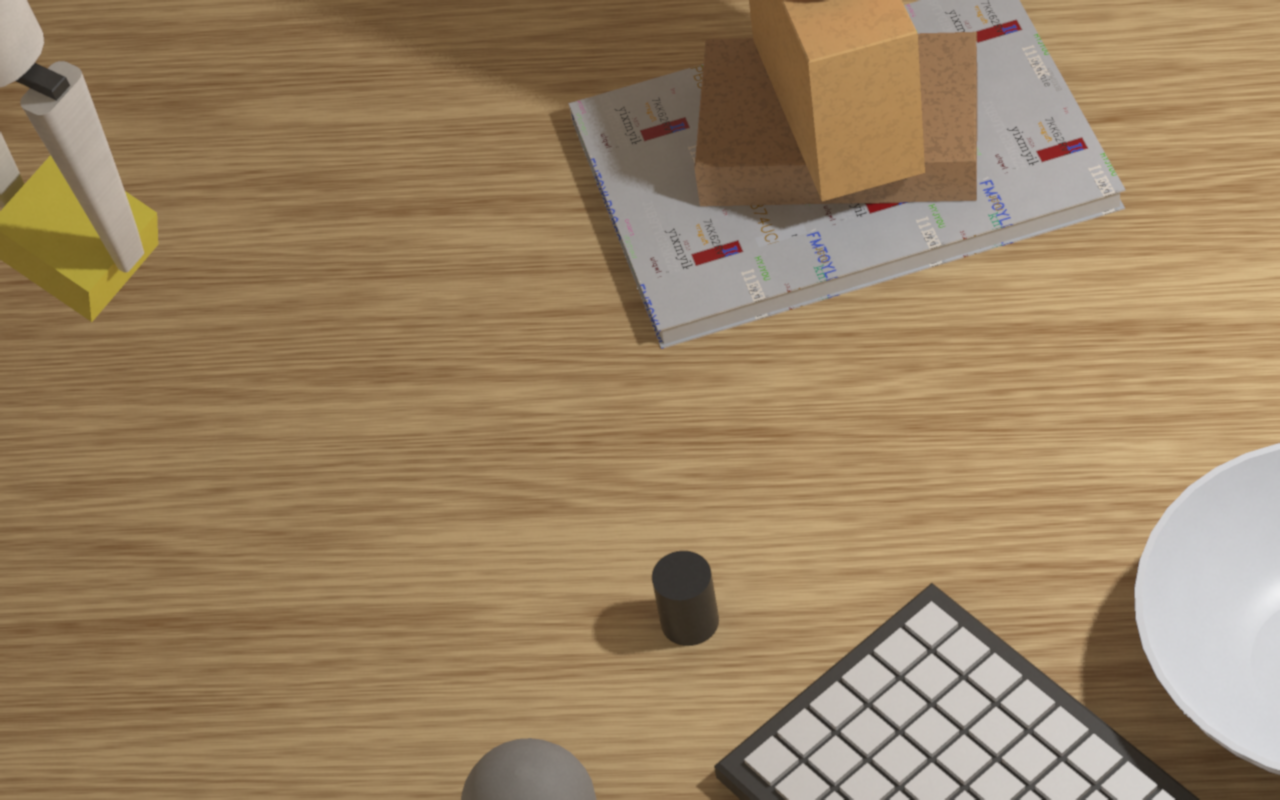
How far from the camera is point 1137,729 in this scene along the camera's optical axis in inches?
46.99

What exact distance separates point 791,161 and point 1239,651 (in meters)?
0.325

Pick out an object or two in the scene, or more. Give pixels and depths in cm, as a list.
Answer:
- box (846, 87): 128.4 cm
- cylinder (685, 598): 121.7 cm

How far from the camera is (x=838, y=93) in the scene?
1.285 metres

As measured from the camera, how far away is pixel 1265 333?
1316mm

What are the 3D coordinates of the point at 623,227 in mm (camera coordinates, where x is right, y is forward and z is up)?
(-8, 1383, 85)

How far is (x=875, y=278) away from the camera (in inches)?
53.55

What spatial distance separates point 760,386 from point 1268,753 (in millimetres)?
305

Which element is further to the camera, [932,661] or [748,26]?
[748,26]

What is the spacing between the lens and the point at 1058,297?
1.343 m

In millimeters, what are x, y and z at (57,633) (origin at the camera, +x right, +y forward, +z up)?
(-266, 1289, -107)

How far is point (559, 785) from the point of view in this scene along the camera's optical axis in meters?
1.150

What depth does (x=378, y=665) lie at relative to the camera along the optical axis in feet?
4.128

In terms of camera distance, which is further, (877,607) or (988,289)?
(988,289)

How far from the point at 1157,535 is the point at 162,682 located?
17.50 inches

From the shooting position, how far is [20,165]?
1.478 meters

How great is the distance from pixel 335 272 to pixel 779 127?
0.233 meters

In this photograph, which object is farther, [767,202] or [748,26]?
[748,26]
